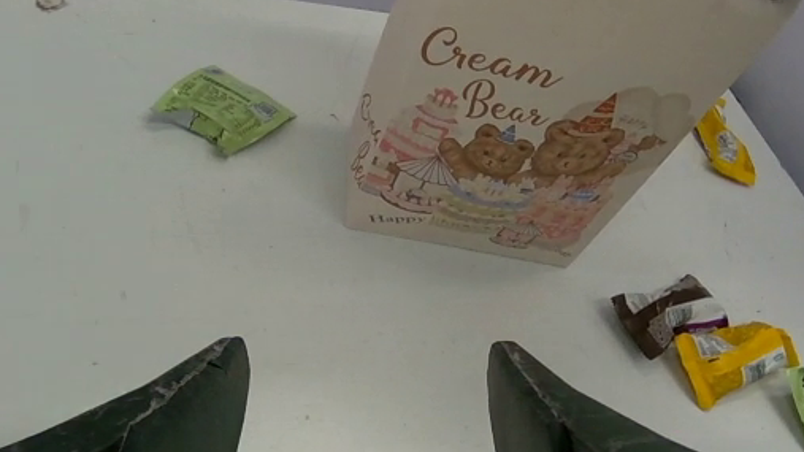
- the green packet at pixel [211, 102] depth along approach from the jaw tips: 14.0 inches
- left or right from the fingertips to the green packet at pixel [211, 102]: left
